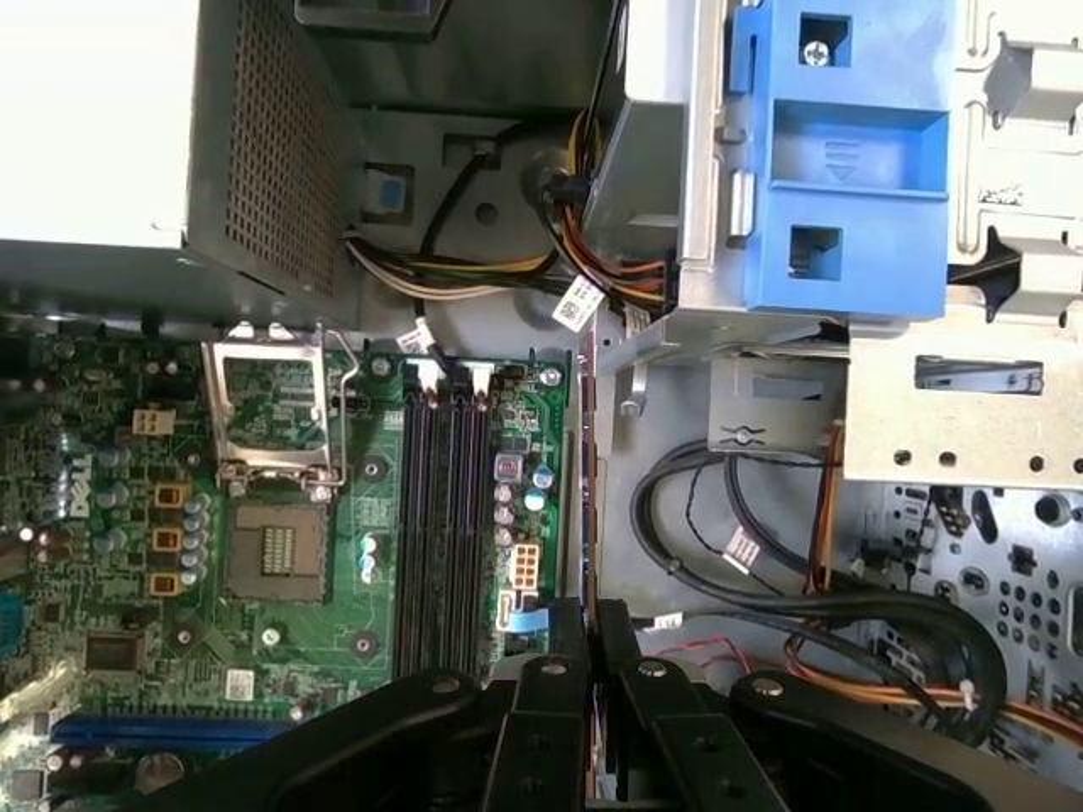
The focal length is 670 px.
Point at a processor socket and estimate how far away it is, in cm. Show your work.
Location: (280, 548)
Edges: (229, 549), (325, 554)
Size in pixels = √((325 − 229)² + (554 − 549)²) = 96 px
Real size ≈ 4.0 cm
Distance from the camera = focal length × real size ÷ size in pixels = 670 × 4.0 ÷ 96 = 27.9 cm
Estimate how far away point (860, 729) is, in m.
0.094
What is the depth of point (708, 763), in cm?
8.4
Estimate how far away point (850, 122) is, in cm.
14.0
